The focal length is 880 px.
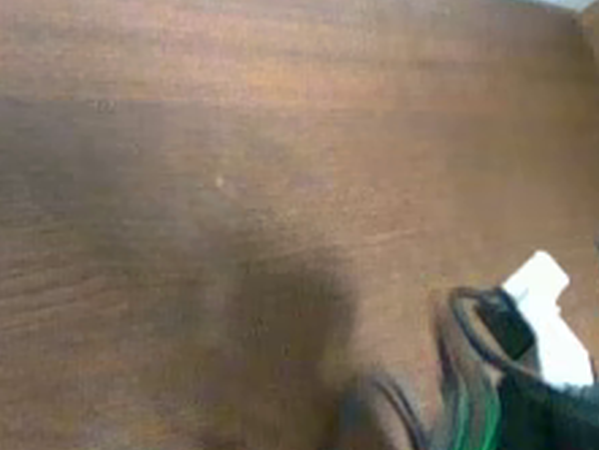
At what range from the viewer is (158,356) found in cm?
40.9

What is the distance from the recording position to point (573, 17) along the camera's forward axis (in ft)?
3.329

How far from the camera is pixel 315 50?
0.611 meters

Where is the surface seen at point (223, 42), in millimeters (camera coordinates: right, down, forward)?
(-42, -106, 547)

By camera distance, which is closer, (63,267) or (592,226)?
(63,267)

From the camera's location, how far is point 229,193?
0.491 metres

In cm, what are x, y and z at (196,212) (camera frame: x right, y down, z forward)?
(-5.1, -0.5, 46.7)

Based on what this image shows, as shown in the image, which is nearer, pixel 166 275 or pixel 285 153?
pixel 166 275

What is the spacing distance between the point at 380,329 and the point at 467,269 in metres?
0.126

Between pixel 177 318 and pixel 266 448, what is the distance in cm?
7.6

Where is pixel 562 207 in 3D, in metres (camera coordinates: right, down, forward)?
(0.240, -0.016, 0.785)

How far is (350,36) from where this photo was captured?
0.652 meters

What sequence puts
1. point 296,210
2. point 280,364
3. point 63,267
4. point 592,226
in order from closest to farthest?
point 63,267
point 280,364
point 296,210
point 592,226

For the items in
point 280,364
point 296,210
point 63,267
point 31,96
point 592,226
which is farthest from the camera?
point 592,226

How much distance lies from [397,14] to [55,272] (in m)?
0.412

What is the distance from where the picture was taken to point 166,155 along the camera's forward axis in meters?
0.472

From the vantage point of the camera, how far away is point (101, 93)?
0.461m

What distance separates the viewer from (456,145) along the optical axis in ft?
2.274

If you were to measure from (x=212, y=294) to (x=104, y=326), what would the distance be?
0.221 ft

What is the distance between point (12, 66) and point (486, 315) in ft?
0.841

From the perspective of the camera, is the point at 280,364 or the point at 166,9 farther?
the point at 166,9

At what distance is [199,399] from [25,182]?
4.79 inches

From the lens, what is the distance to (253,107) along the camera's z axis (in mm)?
540
